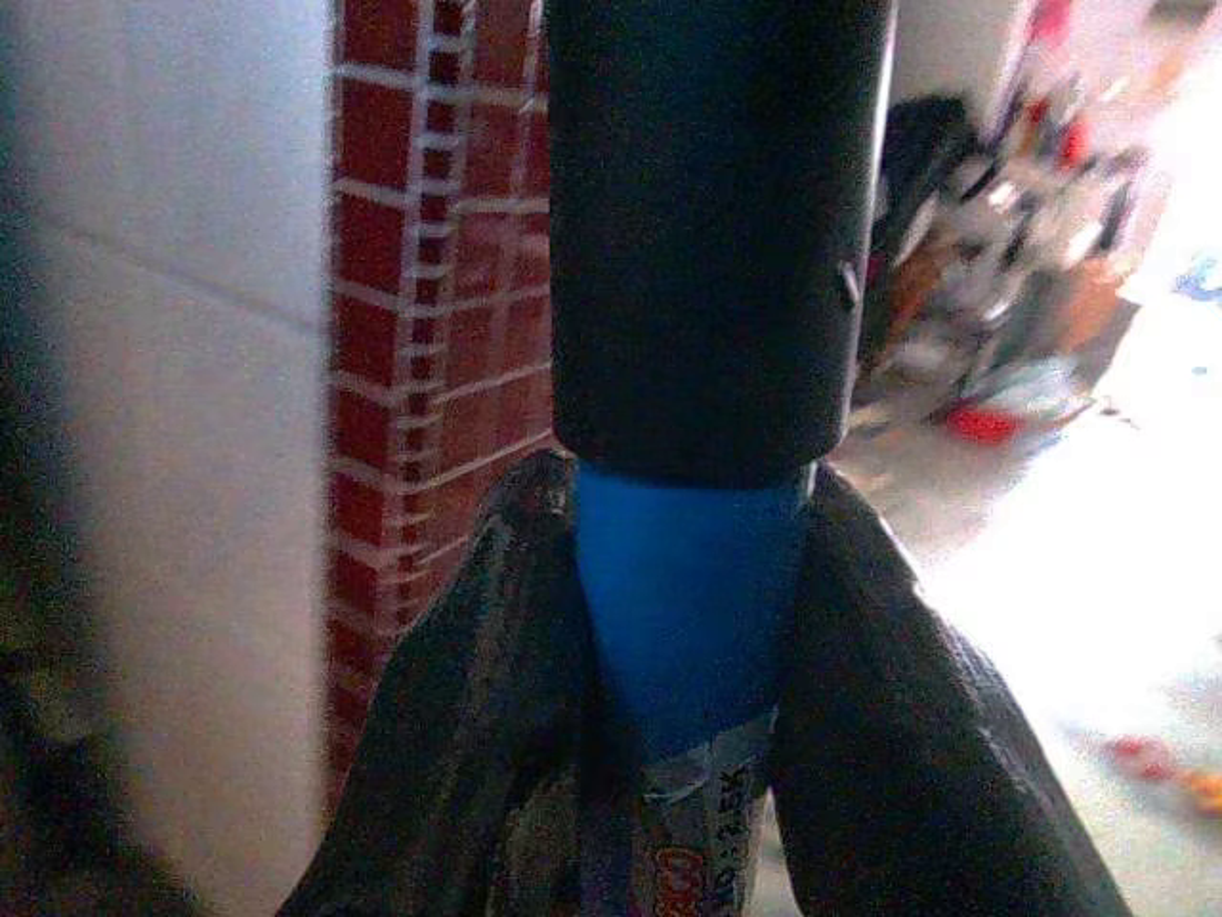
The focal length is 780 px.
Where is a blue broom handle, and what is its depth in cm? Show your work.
Pixel: (682, 602)
Endpoints: (588, 610), (783, 629)
Size in pixels = sqrt((783 - 588)**2 + (629 - 610)**2) = 196 px
Actual size ~ 1.7 cm
Distance = focal length * actual size / size in pixels = 780 * 1.7 / 196 = 6.8 cm
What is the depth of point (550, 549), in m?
0.068
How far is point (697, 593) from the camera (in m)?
0.064
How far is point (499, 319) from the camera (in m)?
0.395
